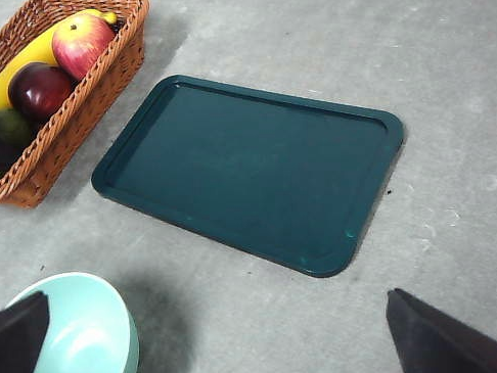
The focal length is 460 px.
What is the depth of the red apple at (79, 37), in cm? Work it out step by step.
Actual size: about 6.8 cm
Endpoints: (58, 66), (97, 15)
Size in pixels = sqrt((97 - 58)^2 + (66 - 15)^2) = 64 px
Distance from the camera = focal length * actual size / size in pixels = 460 * 6.8 / 64 = 48.9 cm
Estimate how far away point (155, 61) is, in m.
0.55
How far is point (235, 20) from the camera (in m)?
0.54
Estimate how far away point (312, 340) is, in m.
0.32
